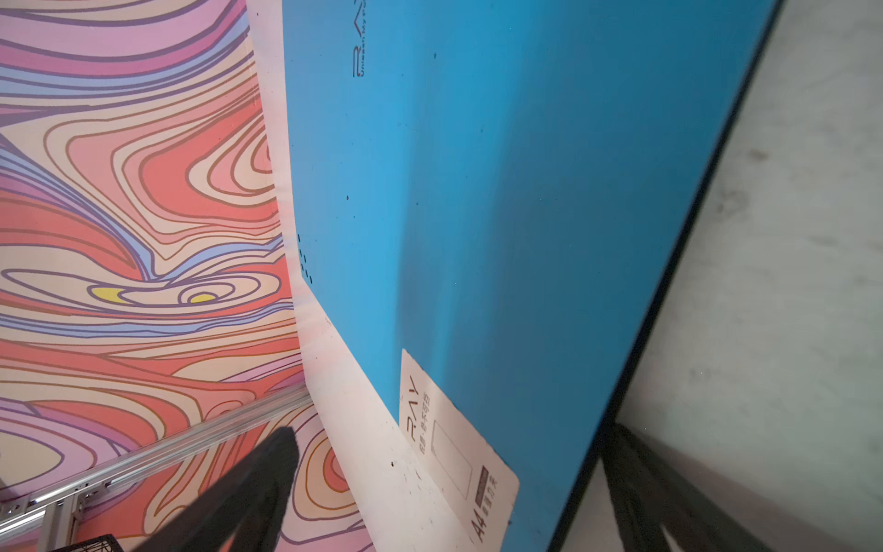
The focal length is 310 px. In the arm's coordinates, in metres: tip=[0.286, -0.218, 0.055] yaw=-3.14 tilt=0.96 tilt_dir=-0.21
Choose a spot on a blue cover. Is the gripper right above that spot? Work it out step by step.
Blue cover: at (498, 169)
Spot straight below the gripper: (516, 403)
Gap right in the image ≈ -0.013 m
Gap up in the image ≈ 0.076 m
Image right, in the arm's axes = (cos(yaw), sin(yaw)) = (cos(-3.14), sin(-3.14)) = (-1.000, -0.002)
Image up, in the arm's axes = (-sin(yaw), cos(yaw)) = (0.002, -1.000)
Move = gap right * image right + gap up * image up = -0.013 * (-1.000, -0.002) + 0.076 * (0.002, -1.000) = (0.013, -0.076) m
New position = tip + move = (0.286, -0.218) + (0.013, -0.076) = (0.299, -0.294) m
Distance to move = sqrt(0.013^2 + (-0.076)^2) = 0.077 m
Lined up (within 0.02 m)? 0.077 >= 0.02, so no
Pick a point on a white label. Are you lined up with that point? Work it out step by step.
White label: at (476, 481)
Spot straight below the gripper: (516, 403)
Gap right in the image ≈ -0.023 m
Gap up in the image ≈ -0.058 m
Image right, in the arm's axes = (cos(yaw), sin(yaw)) = (cos(-3.14), sin(-3.14)) = (-1.000, -0.002)
Image up, in the arm's axes = (-sin(yaw), cos(yaw)) = (0.002, -1.000)
Move = gap right * image right + gap up * image up = -0.023 * (-1.000, -0.002) + (-0.058) * (0.002, -1.000) = (0.023, 0.058) m
New position = tip + move = (0.286, -0.218) + (0.023, 0.058) = (0.309, -0.160) m
Distance to move = sqrt(0.023^2 + 0.058^2) = 0.062 m
Lined up (within 0.02 m)? 0.062 >= 0.02, so no
